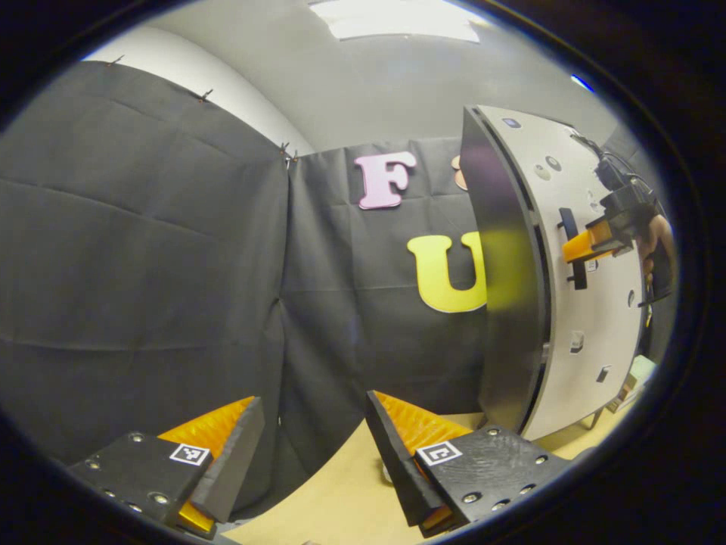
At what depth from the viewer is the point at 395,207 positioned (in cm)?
101.3

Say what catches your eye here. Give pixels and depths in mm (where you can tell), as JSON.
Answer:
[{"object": "cabinet", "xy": [504, 272], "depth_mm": 521}, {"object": "pale door", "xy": [595, 318]}]

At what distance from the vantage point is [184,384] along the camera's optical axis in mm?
467

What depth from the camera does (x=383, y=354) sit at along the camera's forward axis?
87.4cm

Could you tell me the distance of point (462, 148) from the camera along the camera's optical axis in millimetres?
647

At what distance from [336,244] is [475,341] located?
28.12 inches

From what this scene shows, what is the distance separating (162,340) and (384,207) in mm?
993

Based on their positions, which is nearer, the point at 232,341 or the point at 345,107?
the point at 232,341

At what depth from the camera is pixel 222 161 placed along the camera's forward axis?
0.732 meters

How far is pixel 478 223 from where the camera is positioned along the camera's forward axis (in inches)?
27.45

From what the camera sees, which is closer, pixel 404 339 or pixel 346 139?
pixel 404 339

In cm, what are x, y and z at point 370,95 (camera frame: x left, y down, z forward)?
(-19.3, -194.8, 177.1)

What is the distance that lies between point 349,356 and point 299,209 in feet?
2.570

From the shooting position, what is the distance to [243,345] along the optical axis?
729 millimetres

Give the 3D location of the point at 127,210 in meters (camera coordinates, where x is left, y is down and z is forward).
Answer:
(0.585, -0.190, 0.374)

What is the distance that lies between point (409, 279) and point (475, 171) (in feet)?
1.662

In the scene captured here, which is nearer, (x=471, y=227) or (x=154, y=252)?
(x=154, y=252)

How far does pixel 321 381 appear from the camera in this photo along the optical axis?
35.07 inches
